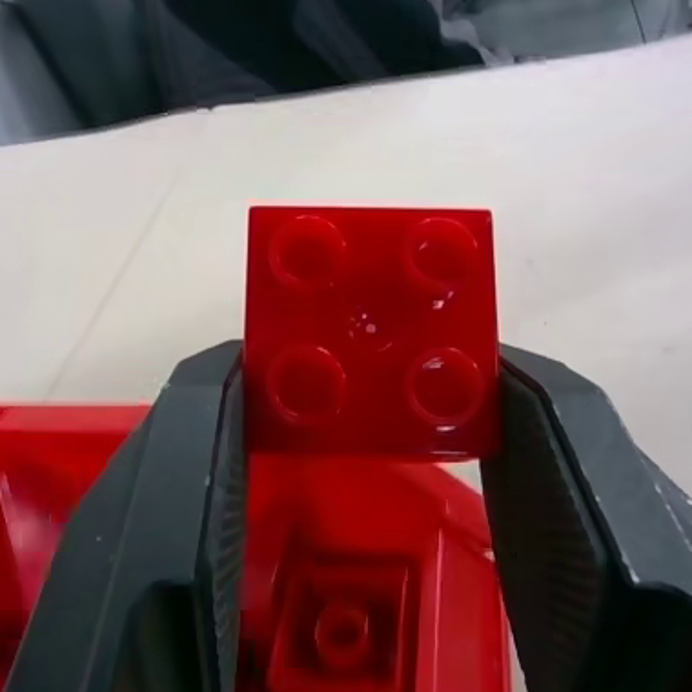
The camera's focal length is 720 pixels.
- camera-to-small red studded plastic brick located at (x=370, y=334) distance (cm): 9.2
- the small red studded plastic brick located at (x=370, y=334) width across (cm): 3.2
